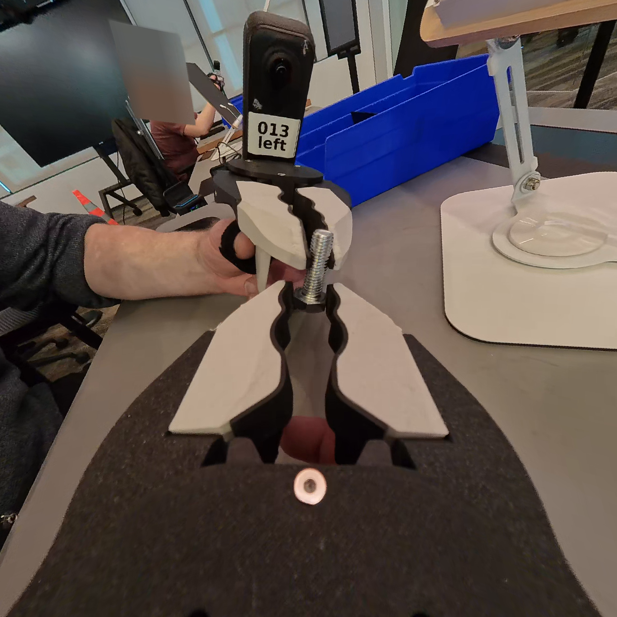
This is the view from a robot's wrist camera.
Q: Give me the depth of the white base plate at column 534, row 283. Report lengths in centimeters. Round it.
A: 20 cm.
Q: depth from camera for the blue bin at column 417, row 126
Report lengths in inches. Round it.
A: 13 in.
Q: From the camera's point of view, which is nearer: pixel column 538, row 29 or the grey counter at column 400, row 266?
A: Pixel column 538, row 29.
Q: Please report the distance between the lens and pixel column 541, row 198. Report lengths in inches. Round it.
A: 10 in.
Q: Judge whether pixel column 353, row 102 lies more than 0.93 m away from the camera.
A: No.
